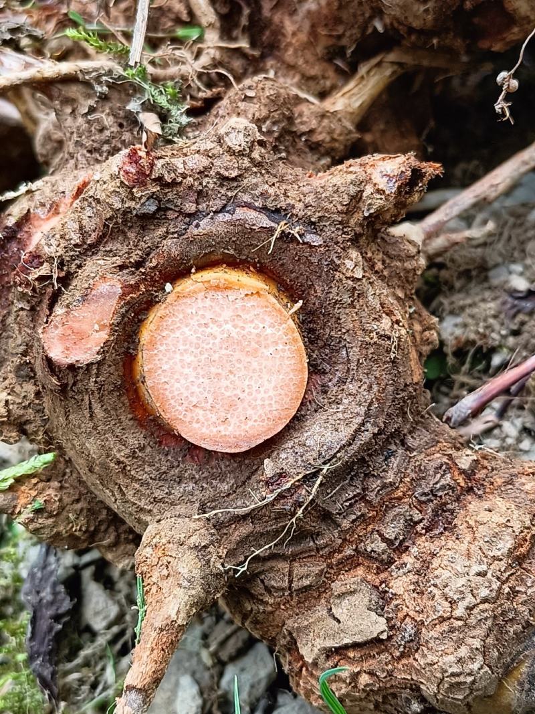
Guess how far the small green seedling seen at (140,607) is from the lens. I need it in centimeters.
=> 10.8 centimeters
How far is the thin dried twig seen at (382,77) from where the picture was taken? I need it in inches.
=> 5.3 inches
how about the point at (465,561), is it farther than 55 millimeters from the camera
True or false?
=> true
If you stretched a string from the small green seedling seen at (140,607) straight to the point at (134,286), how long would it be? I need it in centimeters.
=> 3.5 centimeters
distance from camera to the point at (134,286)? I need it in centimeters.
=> 11.0 centimeters
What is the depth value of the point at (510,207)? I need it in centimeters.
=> 14.6 centimeters
